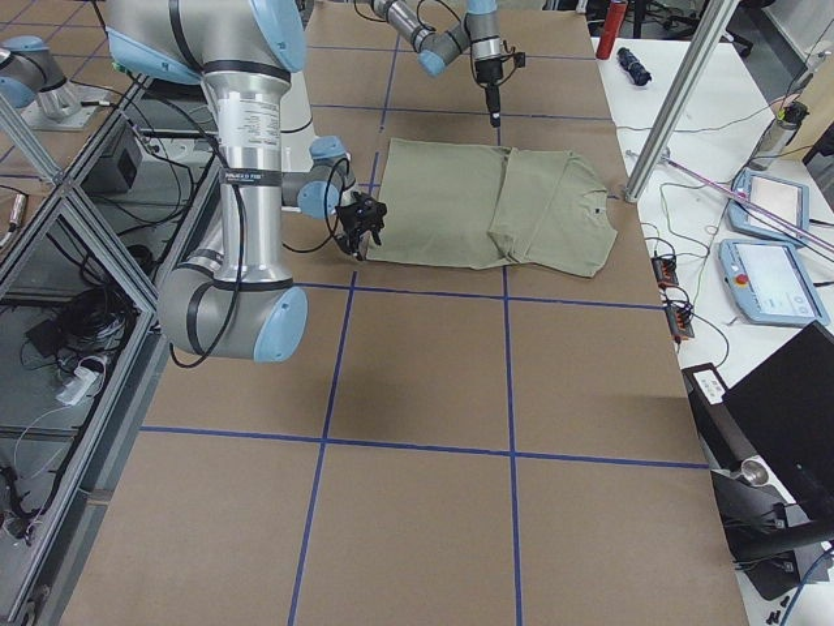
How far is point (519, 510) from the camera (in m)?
0.942
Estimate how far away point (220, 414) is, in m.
1.055
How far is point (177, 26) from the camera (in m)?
0.622
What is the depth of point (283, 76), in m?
0.658
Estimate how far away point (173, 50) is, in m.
0.644
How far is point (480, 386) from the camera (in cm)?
109.2
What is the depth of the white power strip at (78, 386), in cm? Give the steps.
Actual span: about 15.7 cm
Opposite edges: (66, 402), (89, 369)
Span in pixels = sqrt((89 - 66)^2 + (402 - 369)^2) = 40 px
Focal length: about 480 px
Depth = focal length * actual span / span in pixels = 480 * 15.7 / 40 = 188.4 cm
